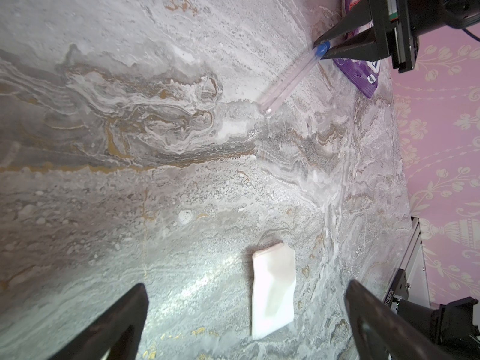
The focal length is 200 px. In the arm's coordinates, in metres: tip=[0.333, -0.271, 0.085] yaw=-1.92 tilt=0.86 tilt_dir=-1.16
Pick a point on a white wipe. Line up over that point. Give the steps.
White wipe: at (274, 260)
Where the gripper would land: (185, 256)
Offset right in the picture ≈ 0.087 m
Offset up in the picture ≈ -0.018 m
Picture right, in the arm's axes = (cos(yaw), sin(yaw)) = (cos(-1.92), sin(-1.92)) = (-0.342, -0.940)
Picture up, in the arm's axes = (-sin(yaw), cos(yaw)) = (0.940, -0.342)
Move = offset right * picture right + offset up * picture up = 0.087 * (-0.342, -0.940) + (-0.018) * (0.940, -0.342) = (-0.047, -0.076) m
Goal = tip + move = (0.333, -0.271) + (-0.047, -0.076) = (0.286, -0.347) m
Distance to move = sqrt((-0.047)^2 + (-0.076)^2) = 0.089 m
Lined up already (within 0.02 m)? 0.089 >= 0.02, so no
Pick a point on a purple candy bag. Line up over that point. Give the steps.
Purple candy bag: at (362, 71)
Where the gripper would land: (185, 256)
Offset right in the picture ≈ 0.292 m
Offset up in the picture ≈ 0.232 m
Picture right, in the arm's axes = (cos(yaw), sin(yaw)) = (cos(-1.92), sin(-1.92)) = (-0.342, -0.940)
Picture up, in the arm's axes = (-sin(yaw), cos(yaw)) = (0.940, -0.342)
Move = offset right * picture right + offset up * picture up = 0.292 * (-0.342, -0.940) + 0.232 * (0.940, -0.342) = (0.118, -0.354) m
Goal = tip + move = (0.333, -0.271) + (0.118, -0.354) = (0.451, -0.625) m
Distance to move = sqrt(0.118^2 + (-0.354)^2) = 0.373 m
Lined up already (within 0.02 m)? 0.373 >= 0.02, so no
